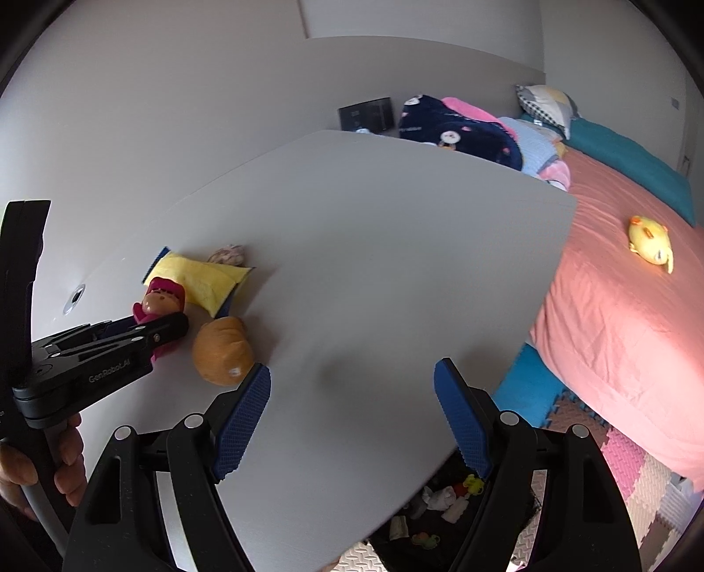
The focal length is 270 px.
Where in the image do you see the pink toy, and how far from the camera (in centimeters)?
[161, 300], 16.0 centimeters

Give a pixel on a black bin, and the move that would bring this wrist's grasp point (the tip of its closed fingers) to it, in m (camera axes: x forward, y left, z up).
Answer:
(443,505), offset (0.427, -0.256, -0.549)

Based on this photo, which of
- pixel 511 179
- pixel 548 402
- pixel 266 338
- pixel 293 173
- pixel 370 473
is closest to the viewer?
pixel 370 473

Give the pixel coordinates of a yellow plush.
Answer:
[651,238]

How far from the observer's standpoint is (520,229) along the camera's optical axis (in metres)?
0.205

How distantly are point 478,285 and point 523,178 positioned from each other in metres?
0.212

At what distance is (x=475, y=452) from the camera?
69 millimetres

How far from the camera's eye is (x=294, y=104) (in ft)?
1.387

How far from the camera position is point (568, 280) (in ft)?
1.765

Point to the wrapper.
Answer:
[200,278]

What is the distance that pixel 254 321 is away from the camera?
179 mm

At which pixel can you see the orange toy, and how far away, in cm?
(222, 351), 13.2 cm

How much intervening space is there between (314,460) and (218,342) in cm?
8.2

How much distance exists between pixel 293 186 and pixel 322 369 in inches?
9.81

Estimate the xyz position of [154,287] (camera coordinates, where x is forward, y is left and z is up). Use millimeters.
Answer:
(166, 150, 7)

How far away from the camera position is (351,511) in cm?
9.6

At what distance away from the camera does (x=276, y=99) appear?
394 mm

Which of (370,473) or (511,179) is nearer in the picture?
(370,473)

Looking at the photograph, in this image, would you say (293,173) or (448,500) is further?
(448,500)

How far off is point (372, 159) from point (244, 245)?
0.212 meters

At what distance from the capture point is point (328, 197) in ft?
0.916

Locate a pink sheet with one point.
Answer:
(625, 308)

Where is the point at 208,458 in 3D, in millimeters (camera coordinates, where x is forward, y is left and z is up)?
(61, 42, -48)
